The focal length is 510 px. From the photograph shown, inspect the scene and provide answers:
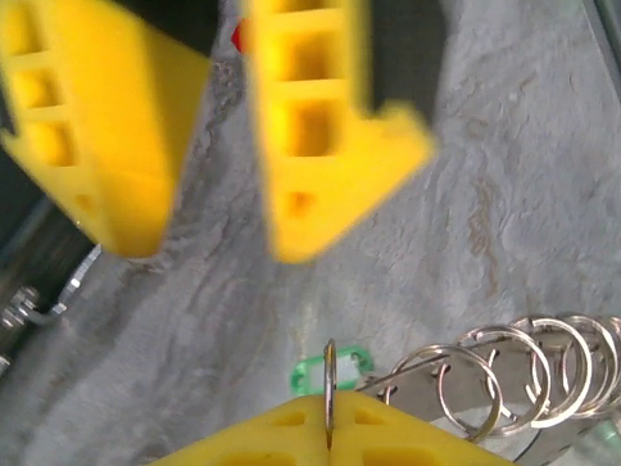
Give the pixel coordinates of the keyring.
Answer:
(499, 375)

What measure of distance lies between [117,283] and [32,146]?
324 millimetres

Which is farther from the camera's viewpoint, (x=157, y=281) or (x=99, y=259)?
(x=99, y=259)

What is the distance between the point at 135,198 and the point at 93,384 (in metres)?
0.297

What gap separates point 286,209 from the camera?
94mm

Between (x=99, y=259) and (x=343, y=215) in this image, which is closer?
(x=343, y=215)

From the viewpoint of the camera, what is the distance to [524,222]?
271 millimetres

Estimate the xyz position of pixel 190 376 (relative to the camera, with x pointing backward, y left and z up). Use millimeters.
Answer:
(-325, 77, -93)

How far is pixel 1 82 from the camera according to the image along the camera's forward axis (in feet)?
0.354

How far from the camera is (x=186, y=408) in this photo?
0.312 m

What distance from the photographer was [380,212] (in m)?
0.322

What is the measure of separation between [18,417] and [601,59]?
1.567 ft

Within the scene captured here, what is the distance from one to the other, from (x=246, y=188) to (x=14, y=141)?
0.287m

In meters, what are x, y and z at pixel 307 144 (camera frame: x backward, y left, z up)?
(-0.092, 0.001, 0.016)

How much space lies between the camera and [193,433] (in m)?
0.301

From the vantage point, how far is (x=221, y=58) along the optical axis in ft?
1.758

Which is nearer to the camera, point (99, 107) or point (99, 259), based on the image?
point (99, 107)

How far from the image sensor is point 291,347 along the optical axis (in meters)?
0.300
